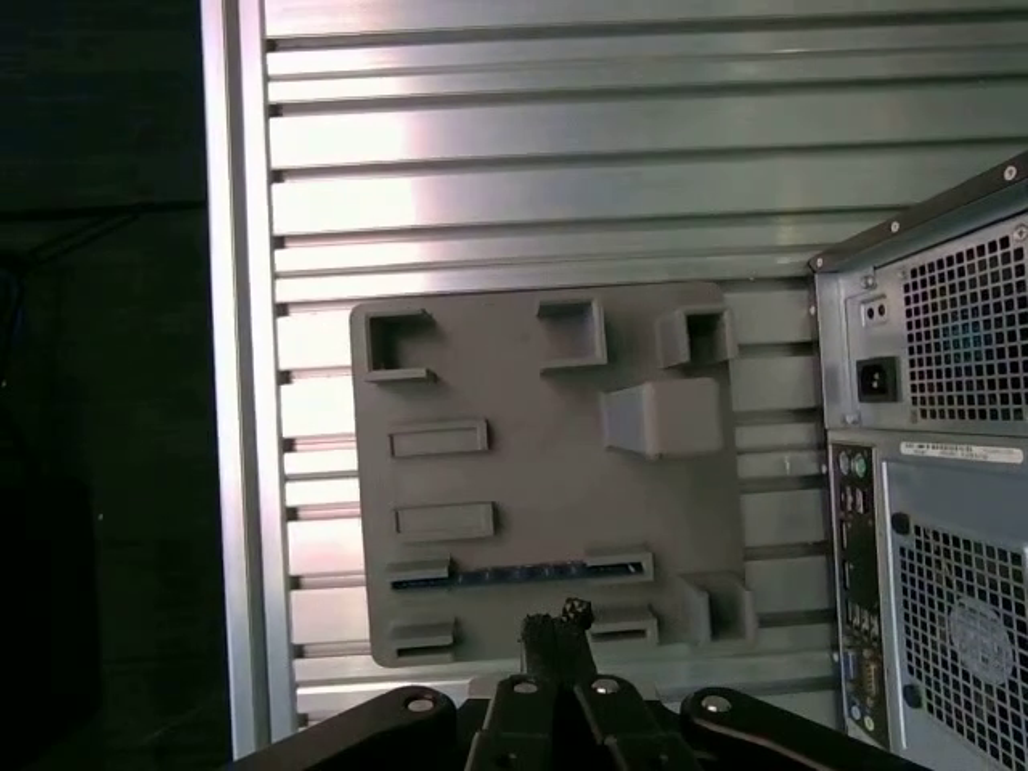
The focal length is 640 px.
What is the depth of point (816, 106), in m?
0.382
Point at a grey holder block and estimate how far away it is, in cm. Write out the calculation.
Location: (659, 418)
Opposite edges: (658, 380), (665, 457)
Size in the image = sqrt((665 - 658)^2 + (457 - 380)^2) = 77 px
True size ≈ 2.8 cm
Distance = focal length * true size / size in the image = 640 * 2.8 / 77 = 23.3 cm
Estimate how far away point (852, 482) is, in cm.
34.3
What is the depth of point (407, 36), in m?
0.380
